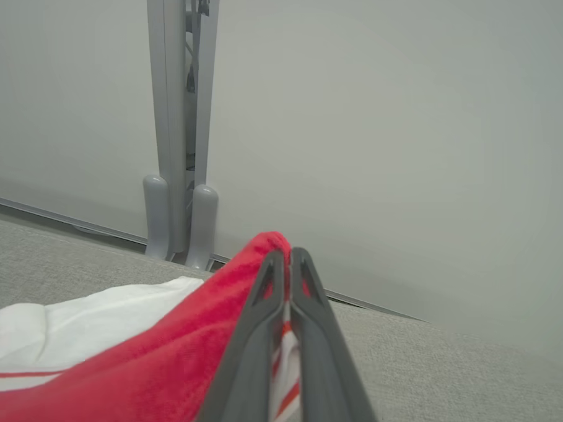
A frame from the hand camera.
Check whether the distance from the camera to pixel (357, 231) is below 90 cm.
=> Yes.
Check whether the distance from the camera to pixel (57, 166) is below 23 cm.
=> No.
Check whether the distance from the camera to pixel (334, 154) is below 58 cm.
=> Yes.
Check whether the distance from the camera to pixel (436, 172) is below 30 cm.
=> No.
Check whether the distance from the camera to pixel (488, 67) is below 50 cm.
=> Yes.
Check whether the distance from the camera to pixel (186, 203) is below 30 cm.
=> No.
